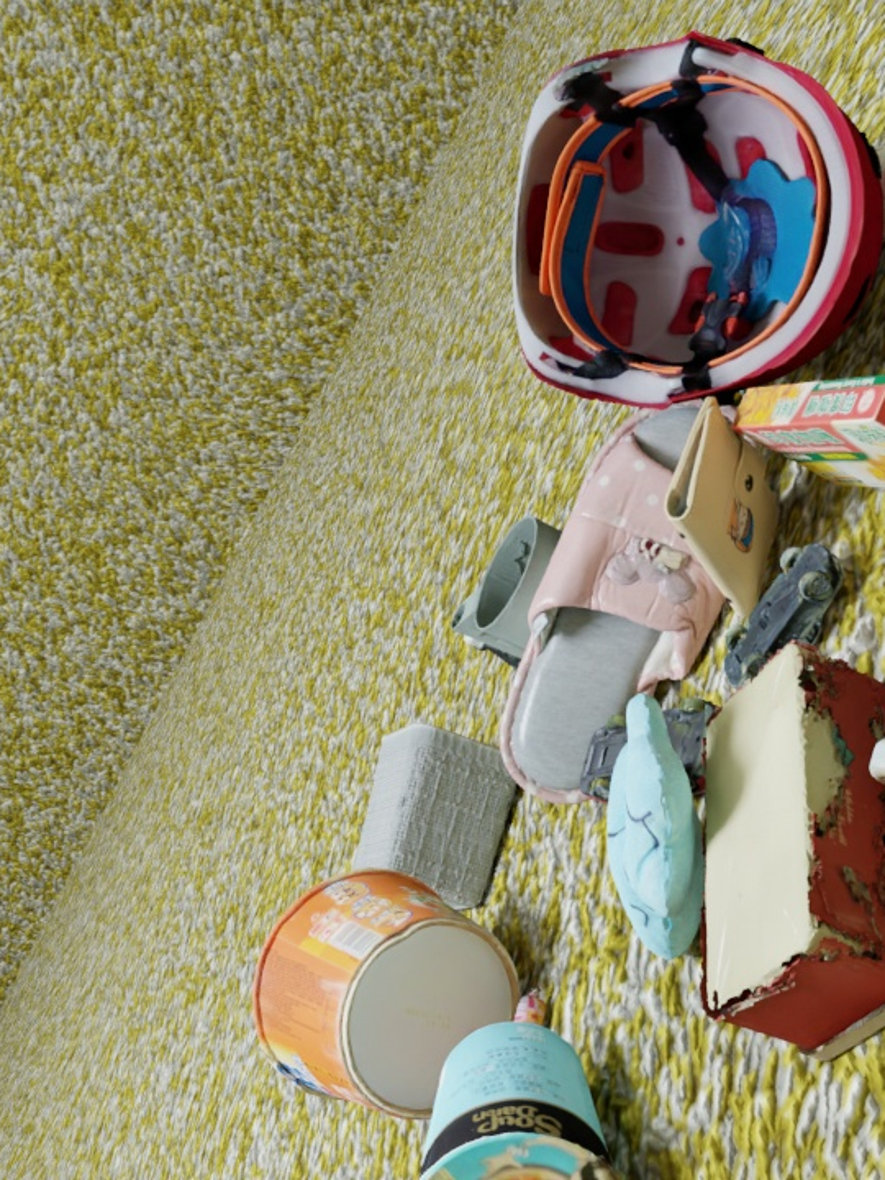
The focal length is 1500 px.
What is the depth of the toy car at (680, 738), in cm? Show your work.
Edges: (582, 790), (717, 707)
Physical size ≈ 9.1 cm
Size in pixels = √((717 - 582)² + (790 - 707)²) = 158 px
Depth = focal length · physical size / size in pixels = 1500 · 9.1 / 158 = 86.4 cm
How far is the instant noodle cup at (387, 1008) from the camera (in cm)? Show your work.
Edges: (264, 944), (436, 1091)
Physical size ≈ 14.1 cm
Size in pixels = √((436 - 264)² + (1091 - 944)²) = 226 px
Depth = focal length · physical size / size in pixels = 1500 · 14.1 / 226 = 93.6 cm
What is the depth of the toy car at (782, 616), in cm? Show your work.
Edges: (822, 545), (734, 689)
Physical size ≈ 9.1 cm
Size in pixels = √((822 - 734)² + (689 - 545)²) = 169 px
Depth = focal length · physical size / size in pixels = 1500 · 9.1 / 169 = 80.8 cm
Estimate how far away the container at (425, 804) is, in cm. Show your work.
Edges: (494, 747), (448, 904)
Physical size ≈ 12.0 cm
Size in pixels = √((494 - 448)² + (904 - 747)²) = 164 px
Depth = focal length · physical size / size in pixels = 1500 · 12.0 / 164 = 109.8 cm
